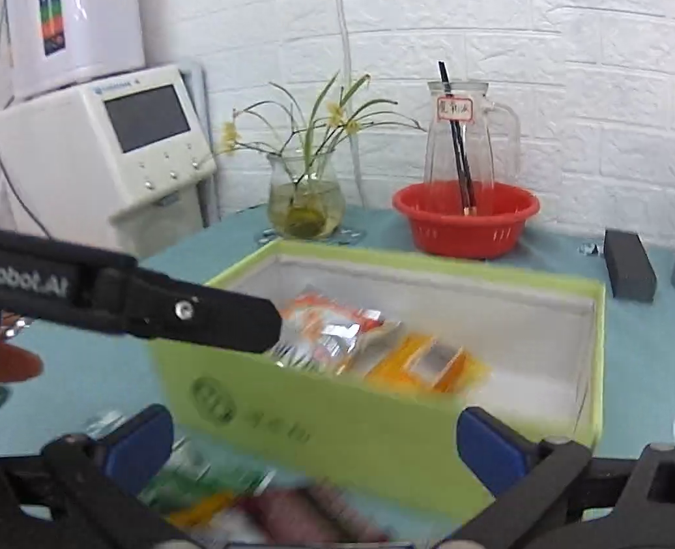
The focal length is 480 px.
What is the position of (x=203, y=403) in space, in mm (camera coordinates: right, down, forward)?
(-90, 87, 312)

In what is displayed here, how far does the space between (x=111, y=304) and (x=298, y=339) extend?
221mm

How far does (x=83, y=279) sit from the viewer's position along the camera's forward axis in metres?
0.115

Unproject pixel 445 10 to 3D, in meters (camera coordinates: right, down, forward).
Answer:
(0.152, -0.368, 0.602)

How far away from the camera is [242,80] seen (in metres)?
0.804

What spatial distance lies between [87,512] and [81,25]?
84.2 centimetres

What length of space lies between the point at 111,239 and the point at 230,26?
16.77 inches

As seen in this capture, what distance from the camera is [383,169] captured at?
749 millimetres

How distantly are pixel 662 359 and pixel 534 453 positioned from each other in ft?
1.202

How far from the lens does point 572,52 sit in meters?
0.547

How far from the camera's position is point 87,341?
464mm

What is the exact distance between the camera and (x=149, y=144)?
2.492ft

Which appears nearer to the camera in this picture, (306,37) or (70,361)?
(70,361)

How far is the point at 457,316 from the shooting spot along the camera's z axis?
373mm

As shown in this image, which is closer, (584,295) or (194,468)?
(194,468)

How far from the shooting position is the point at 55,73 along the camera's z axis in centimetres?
70.6

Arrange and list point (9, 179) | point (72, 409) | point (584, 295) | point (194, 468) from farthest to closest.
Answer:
point (9, 179)
point (72, 409)
point (584, 295)
point (194, 468)
